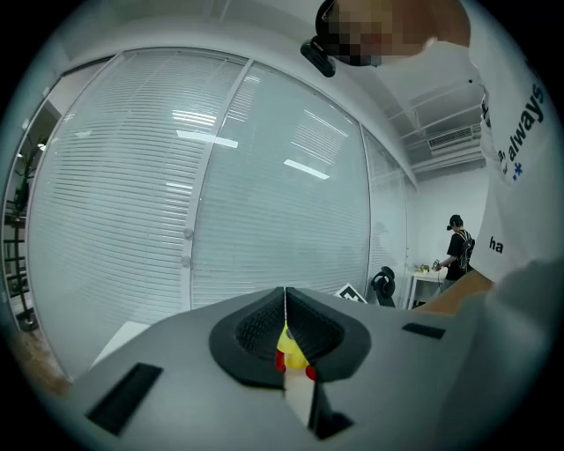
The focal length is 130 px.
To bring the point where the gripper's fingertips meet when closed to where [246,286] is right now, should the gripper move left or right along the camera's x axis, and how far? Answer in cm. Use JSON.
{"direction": "left", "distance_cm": 15.3}

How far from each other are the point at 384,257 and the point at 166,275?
1458 millimetres

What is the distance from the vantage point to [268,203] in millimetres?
567

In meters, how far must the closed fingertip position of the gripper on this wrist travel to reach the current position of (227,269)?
0.437

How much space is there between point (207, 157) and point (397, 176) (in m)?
1.907

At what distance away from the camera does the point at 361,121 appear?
0.979 meters

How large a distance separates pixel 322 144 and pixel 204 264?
888 mm

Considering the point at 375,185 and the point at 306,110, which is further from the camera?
the point at 375,185

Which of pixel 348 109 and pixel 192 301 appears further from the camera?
pixel 348 109

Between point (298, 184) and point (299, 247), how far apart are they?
12.21 inches

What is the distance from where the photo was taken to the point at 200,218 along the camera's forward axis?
17.61 inches

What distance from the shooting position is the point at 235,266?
0.484 metres

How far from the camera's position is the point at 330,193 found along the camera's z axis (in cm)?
73.0

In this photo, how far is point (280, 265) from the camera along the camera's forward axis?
0.564 meters

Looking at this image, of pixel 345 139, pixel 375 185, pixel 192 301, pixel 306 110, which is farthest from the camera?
pixel 375 185

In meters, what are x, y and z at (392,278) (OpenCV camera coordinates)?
(0.789, 0.393, 0.758)

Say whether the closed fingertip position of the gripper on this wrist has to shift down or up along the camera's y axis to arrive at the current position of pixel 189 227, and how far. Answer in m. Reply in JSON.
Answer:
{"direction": "up", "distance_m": 0.041}

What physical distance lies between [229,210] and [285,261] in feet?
1.039

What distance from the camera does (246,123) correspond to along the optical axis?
0.548m

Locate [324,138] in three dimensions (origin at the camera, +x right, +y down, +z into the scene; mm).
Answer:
(272, -559, 757)

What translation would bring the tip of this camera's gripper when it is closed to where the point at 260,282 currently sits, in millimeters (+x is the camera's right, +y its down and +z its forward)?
(-100, 185, 407)

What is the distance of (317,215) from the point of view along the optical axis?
675 millimetres

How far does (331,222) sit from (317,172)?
0.959 feet

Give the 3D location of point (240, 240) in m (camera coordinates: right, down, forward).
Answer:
(-0.167, 0.065, 0.504)

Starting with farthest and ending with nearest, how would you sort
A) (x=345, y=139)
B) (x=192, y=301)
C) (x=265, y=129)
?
(x=345, y=139)
(x=265, y=129)
(x=192, y=301)

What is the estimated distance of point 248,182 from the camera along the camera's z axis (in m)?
0.536

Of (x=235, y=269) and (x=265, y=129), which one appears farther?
(x=265, y=129)
